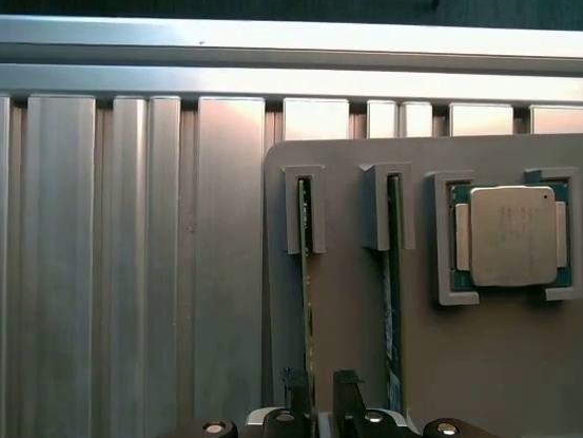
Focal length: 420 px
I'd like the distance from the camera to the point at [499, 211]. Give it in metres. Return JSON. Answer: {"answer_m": 0.174}
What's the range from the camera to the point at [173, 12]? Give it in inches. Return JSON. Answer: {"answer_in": 41.0}
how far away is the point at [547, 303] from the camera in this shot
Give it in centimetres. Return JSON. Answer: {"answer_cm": 18.9}
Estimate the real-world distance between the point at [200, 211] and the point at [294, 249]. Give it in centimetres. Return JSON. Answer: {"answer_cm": 5.6}
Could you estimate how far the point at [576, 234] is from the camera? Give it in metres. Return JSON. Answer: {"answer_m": 0.177}
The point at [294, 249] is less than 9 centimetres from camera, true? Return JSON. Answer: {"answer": false}
